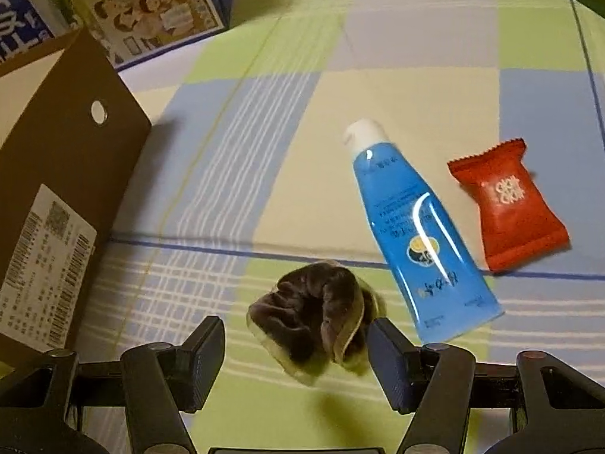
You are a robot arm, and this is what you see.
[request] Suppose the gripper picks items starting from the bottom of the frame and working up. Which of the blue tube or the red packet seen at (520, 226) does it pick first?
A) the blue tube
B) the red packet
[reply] A
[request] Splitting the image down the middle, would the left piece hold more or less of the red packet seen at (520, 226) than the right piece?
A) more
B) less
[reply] B
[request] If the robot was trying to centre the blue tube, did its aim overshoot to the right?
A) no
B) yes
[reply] A
